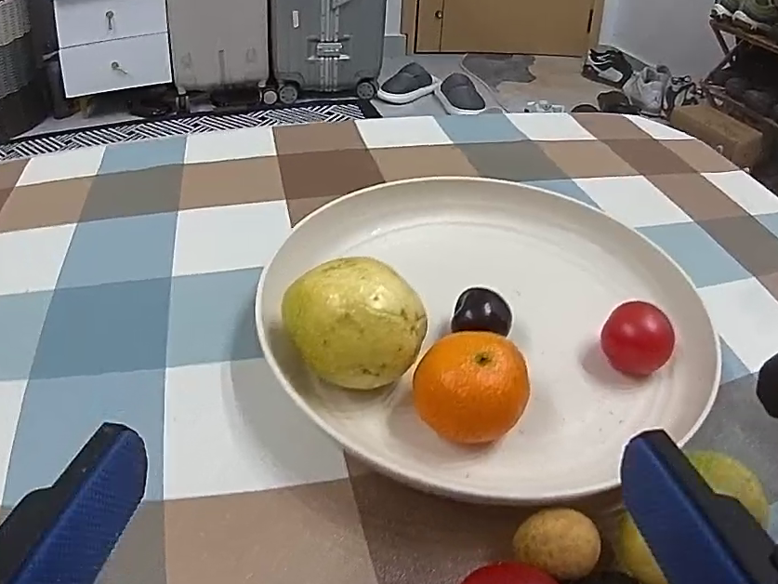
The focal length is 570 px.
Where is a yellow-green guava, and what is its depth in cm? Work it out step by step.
Position in the image: (355, 322)
Opposite edges: (321, 264), (393, 384)
Size in pixels = √((393 − 321)² + (384 − 264)²) = 140 px
True size ≈ 5.0 cm
Depth = focal length × true size ÷ size in pixels = 570 × 5.0 ÷ 140 = 20.4 cm
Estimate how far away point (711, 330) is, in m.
0.217
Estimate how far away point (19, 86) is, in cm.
143.1
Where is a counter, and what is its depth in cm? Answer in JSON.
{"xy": [74, 277], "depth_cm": 27.1}
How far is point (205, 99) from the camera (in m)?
1.637
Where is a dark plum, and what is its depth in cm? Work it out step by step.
Position in the image: (481, 310)
Opposite edges: (454, 309), (511, 312)
Size in pixels = √((511 − 454)² + (312 − 309)²) = 57 px
True size ≈ 2.4 cm
Depth = focal length × true size ÷ size in pixels = 570 × 2.4 ÷ 57 = 24.0 cm
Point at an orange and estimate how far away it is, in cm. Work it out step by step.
Position in the image: (471, 387)
Opposite edges: (411, 389), (530, 389)
Size in pixels = 530 − 411 = 119 px
True size ≈ 4.1 cm
Depth = focal length × true size ÷ size in pixels = 570 × 4.1 ÷ 119 = 19.6 cm
